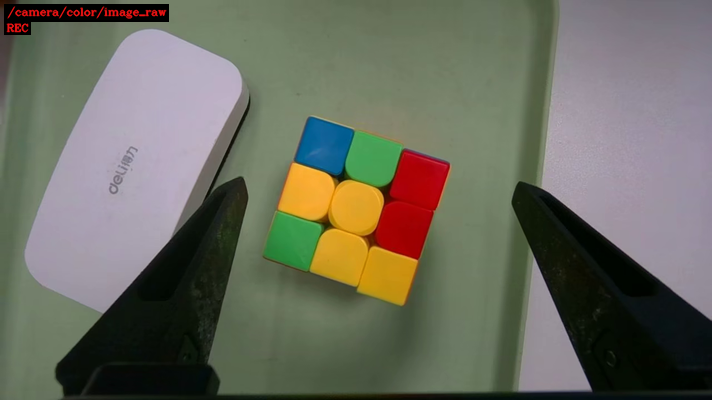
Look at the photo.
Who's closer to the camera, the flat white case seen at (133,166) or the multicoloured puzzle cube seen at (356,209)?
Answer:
multicoloured puzzle cube
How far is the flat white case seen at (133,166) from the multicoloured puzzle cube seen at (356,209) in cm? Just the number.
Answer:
10.3
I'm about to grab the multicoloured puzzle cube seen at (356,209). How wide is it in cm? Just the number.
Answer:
5.4
